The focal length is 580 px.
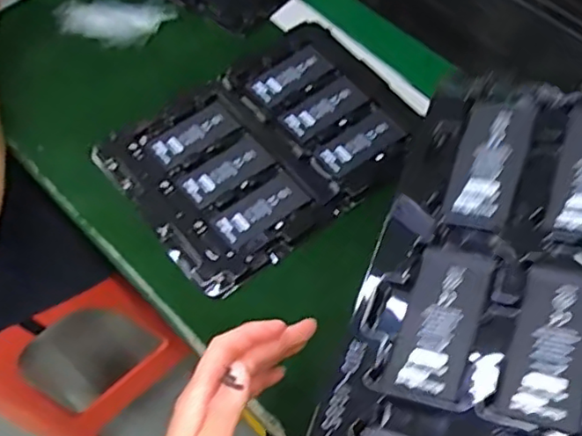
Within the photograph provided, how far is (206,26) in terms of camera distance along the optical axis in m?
0.74

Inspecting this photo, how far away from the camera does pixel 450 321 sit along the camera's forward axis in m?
0.30

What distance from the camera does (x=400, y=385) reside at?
0.975 feet

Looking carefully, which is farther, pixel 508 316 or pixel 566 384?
pixel 508 316

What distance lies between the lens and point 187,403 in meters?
0.38

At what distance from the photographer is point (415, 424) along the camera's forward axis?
28.3cm

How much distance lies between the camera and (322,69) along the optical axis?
67.1cm

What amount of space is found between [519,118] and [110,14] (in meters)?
0.56

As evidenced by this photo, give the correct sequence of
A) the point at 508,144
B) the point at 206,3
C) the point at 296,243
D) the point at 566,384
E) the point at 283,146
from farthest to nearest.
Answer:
the point at 206,3 > the point at 283,146 > the point at 296,243 > the point at 508,144 > the point at 566,384

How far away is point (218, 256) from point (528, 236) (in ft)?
1.05

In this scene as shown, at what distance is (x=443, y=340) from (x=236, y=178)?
0.35 meters

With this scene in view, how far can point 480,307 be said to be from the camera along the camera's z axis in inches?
11.87

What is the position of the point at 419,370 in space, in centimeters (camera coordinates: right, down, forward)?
(6.8, 8.1, 29.7)

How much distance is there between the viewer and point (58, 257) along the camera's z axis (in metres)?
0.77

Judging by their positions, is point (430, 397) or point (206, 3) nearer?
point (430, 397)

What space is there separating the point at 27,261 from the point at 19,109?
168mm

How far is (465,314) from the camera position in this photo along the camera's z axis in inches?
11.93

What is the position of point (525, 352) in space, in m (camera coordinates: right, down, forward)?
(0.120, 0.069, 0.277)

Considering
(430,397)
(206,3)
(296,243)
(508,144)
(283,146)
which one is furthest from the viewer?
(206,3)

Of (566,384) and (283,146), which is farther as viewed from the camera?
(283,146)

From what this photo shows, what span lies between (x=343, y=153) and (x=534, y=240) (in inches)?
12.54

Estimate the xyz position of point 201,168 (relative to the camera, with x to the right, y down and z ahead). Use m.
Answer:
(-0.080, -0.045, 0.628)

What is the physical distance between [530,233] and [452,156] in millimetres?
78
